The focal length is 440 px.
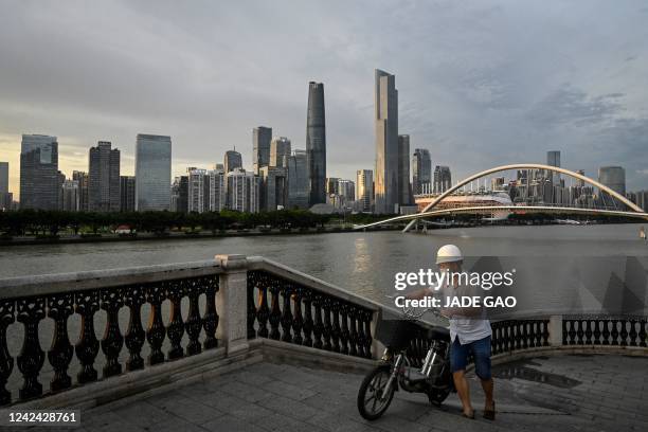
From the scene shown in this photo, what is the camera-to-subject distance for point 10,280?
12.5 feet

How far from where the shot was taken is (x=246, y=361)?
5.61 m

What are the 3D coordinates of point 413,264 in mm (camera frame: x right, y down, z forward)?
(8214, 4423, 40344)

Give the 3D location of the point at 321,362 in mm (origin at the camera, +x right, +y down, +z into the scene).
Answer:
(-39, 2177, 6523)

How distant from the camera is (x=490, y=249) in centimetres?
6147

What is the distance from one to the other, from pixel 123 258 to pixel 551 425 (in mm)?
44498

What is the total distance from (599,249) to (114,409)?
211 ft

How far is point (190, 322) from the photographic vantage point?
5.25 meters

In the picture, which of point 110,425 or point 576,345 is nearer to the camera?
point 110,425

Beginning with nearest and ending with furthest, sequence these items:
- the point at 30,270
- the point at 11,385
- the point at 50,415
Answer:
the point at 50,415, the point at 11,385, the point at 30,270

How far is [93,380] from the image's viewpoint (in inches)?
171

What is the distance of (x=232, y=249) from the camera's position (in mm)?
55031

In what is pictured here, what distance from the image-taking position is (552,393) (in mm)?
7488

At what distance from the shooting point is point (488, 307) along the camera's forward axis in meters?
5.32

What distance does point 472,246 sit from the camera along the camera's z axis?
68.8 meters

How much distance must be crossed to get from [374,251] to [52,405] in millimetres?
50301

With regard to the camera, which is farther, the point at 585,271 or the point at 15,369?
the point at 585,271

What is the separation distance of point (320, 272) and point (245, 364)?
2738 centimetres

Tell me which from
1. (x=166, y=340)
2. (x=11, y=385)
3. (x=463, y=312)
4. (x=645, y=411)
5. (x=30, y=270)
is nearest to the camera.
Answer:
(x=463, y=312)

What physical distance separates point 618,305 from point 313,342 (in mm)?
21796

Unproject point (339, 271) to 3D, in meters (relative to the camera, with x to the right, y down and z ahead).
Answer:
(1.18, 4.26, 33.66)

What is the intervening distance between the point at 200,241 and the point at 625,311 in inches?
2483

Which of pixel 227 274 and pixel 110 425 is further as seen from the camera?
pixel 227 274
